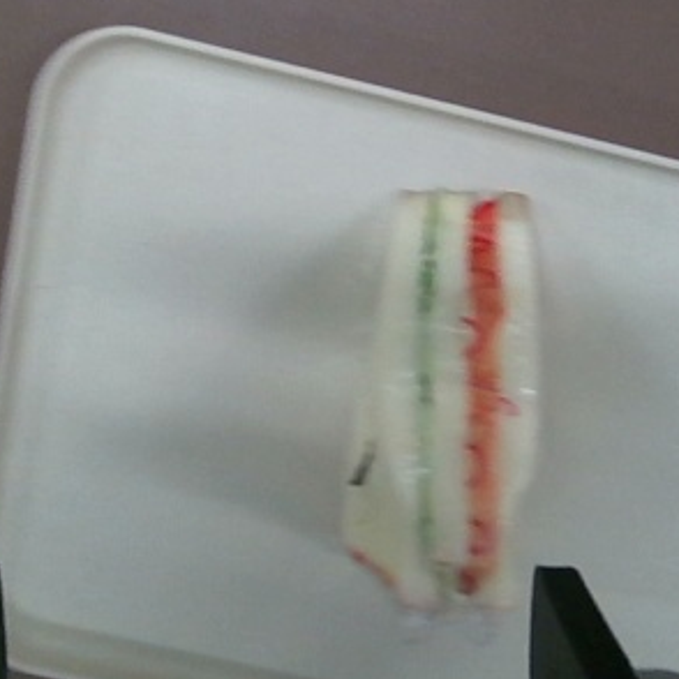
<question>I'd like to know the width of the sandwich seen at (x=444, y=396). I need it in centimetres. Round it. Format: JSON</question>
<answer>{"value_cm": 5}</answer>
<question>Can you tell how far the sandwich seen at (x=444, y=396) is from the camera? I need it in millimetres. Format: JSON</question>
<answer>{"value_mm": 246}</answer>
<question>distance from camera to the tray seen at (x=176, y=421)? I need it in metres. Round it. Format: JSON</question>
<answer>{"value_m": 0.36}</answer>
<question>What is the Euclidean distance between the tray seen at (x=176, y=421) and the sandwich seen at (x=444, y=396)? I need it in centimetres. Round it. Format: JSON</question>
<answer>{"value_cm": 15}</answer>
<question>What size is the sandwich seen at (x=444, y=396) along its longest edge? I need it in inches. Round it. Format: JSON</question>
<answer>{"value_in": 5}</answer>
